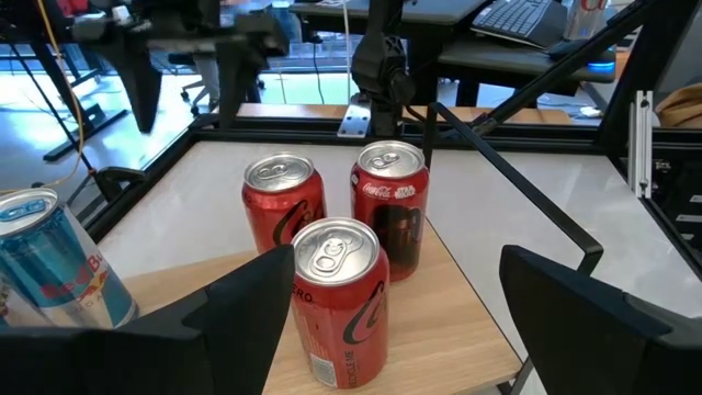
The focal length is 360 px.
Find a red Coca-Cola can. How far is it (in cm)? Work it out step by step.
Pixel: (283, 185)
Edge pixels: (246, 210), (323, 186)
Size in pixels = √((323 - 246)² + (210 - 186)²) = 81 px
Actual size ≈ 6.3 cm
Depth = focal length × actual size / size in pixels = 360 × 6.3 / 81 = 28.0 cm
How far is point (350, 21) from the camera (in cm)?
88.2
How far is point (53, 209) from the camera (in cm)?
23.5
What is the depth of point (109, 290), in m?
0.282
